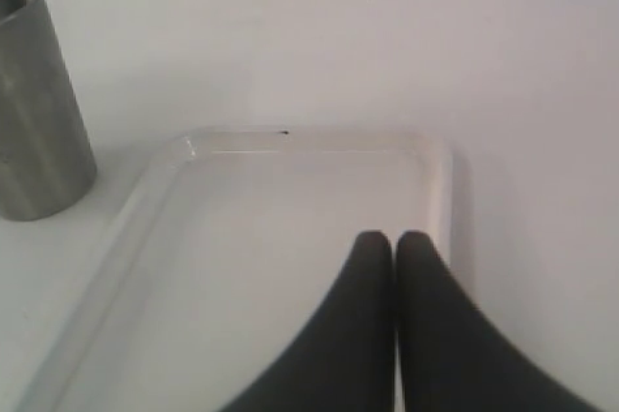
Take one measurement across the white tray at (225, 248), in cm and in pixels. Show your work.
Real size ≈ 24.4 cm
Edge pixels: (30, 386), (408, 134)
Size in the image = √((408 - 30)² + (386 - 134)²) = 454 px
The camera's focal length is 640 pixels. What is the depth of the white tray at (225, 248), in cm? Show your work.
Depth = focal length · real size / size in the image = 640 · 24.4 / 454 = 34.4 cm
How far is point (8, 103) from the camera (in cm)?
33.2
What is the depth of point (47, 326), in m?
0.312
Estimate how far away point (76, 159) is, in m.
0.383
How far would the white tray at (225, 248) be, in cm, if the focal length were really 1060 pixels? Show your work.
Depth = focal length · real size / size in the image = 1060 · 24.4 / 454 = 57.0 cm
